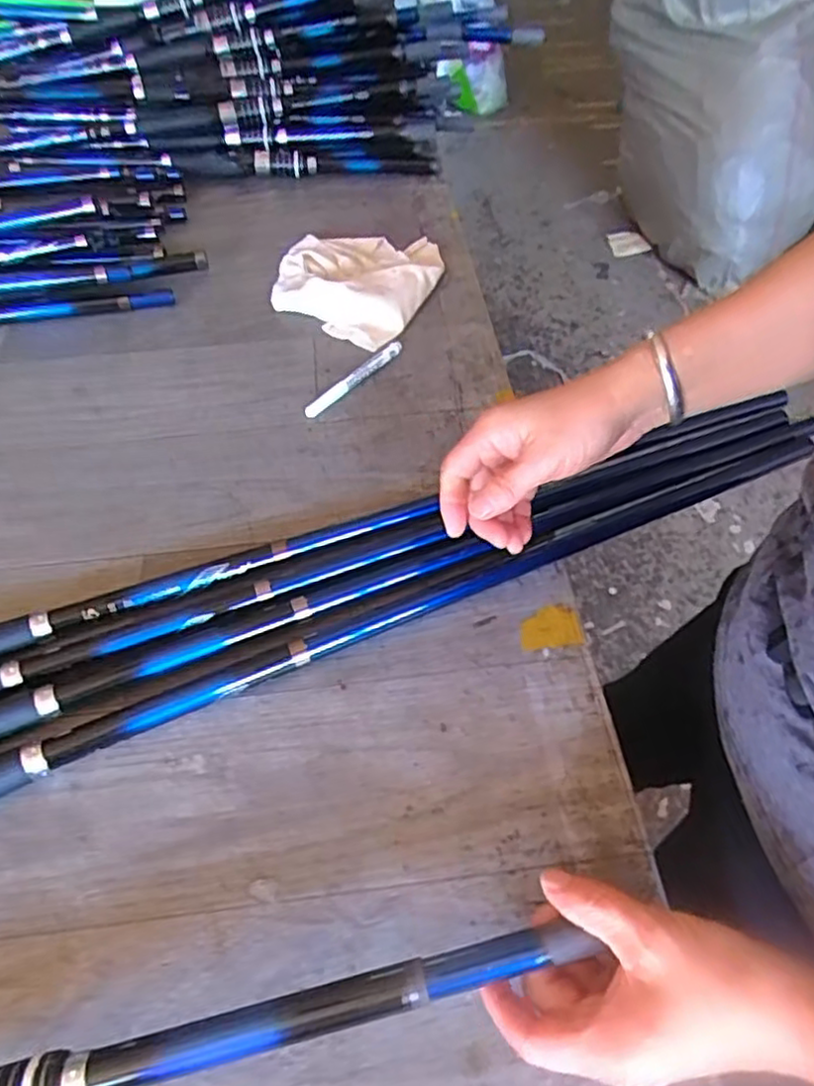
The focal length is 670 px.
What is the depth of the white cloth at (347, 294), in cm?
71.1
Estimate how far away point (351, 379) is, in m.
0.62
